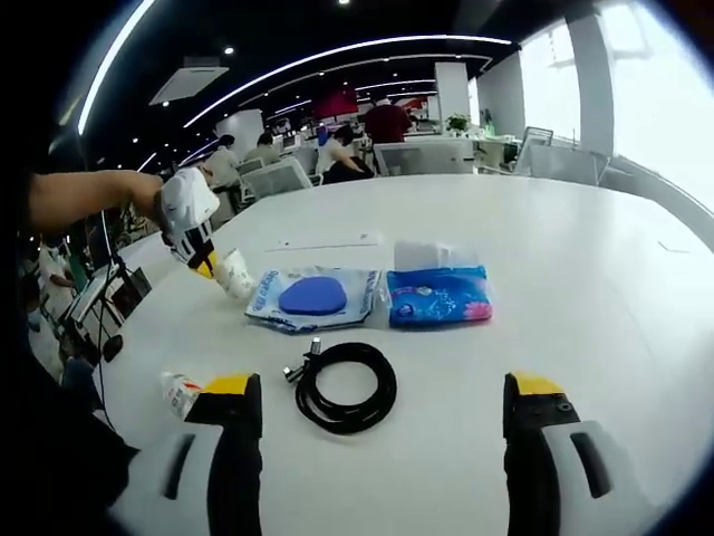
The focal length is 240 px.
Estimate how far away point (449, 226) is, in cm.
52.6
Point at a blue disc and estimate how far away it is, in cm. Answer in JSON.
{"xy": [316, 296], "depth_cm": 36.0}
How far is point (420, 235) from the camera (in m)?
0.509
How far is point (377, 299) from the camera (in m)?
0.354
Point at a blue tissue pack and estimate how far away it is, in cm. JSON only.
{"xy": [437, 295], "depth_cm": 30.3}
